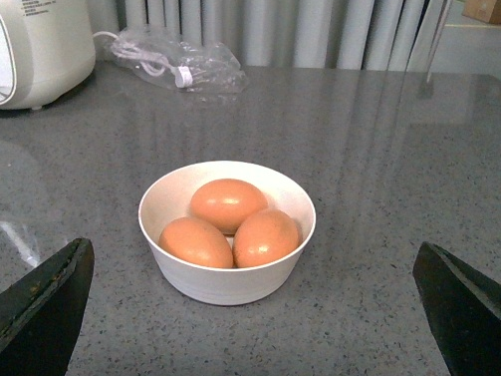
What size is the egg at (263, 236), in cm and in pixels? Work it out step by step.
Physical size ≈ 4.6 cm
Edges: (232, 250), (295, 224)
Size in pixels = √((295 − 232)² + (250 − 224)²) = 68 px
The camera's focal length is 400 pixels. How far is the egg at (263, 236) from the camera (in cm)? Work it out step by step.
Depth = focal length × physical size / size in pixels = 400 × 4.6 / 68 = 27.1 cm
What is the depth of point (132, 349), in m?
0.229
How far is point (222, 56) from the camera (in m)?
0.600
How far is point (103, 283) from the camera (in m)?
0.271
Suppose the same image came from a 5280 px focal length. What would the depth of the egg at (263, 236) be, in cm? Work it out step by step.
Depth = focal length × physical size / size in pixels = 5280 × 4.6 / 68 = 357.2 cm
